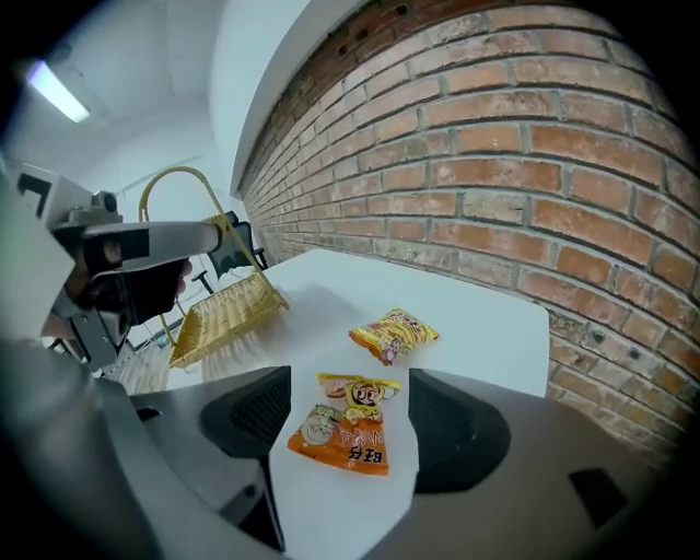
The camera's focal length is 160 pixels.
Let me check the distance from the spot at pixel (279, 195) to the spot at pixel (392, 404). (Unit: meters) They're about 1.076 meters apart.
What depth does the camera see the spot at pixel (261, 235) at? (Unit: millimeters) The depth is 1660 millimeters.
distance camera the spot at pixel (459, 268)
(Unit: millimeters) About 312 millimeters from the camera.
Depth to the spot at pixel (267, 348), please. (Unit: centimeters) The depth is 25.7 centimeters.
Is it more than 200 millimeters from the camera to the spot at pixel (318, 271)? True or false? True
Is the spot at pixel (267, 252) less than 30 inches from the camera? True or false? False
